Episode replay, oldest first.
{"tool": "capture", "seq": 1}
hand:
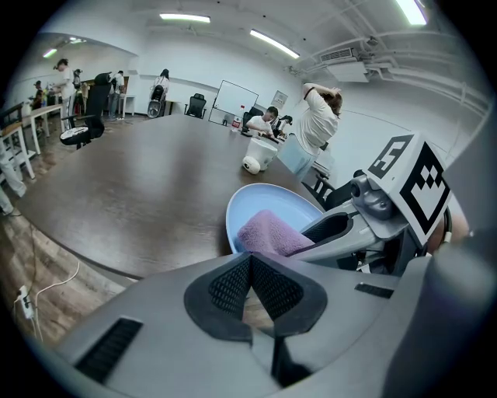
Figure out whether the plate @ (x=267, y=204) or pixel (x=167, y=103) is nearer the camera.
The plate @ (x=267, y=204).
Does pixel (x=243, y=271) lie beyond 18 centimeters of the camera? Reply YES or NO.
NO.
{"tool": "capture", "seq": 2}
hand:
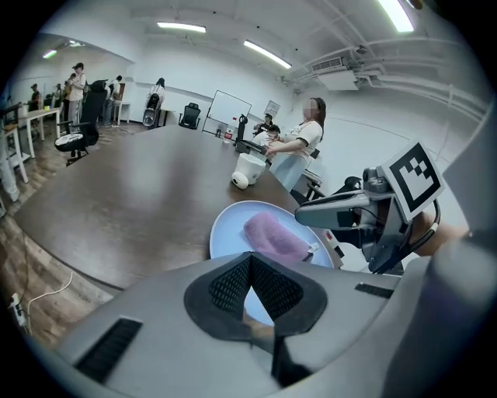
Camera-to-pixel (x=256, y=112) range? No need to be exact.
376 centimeters.
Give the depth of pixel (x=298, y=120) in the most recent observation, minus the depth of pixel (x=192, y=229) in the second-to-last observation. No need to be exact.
338 centimeters.
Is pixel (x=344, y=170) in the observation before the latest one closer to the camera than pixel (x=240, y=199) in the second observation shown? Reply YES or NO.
NO.
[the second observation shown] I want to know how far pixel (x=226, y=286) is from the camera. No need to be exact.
7 centimeters.
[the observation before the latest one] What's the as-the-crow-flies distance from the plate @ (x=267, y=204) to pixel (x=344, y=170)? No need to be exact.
259 centimeters.
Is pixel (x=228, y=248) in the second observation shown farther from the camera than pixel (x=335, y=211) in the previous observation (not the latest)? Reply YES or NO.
YES.
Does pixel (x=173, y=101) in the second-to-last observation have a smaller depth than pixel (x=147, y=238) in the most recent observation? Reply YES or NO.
NO.
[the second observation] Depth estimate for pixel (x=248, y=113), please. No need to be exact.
371 centimeters.
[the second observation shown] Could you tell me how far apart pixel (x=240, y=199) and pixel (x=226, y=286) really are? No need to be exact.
27 centimeters.
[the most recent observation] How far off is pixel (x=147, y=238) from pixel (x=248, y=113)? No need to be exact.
473 centimeters.
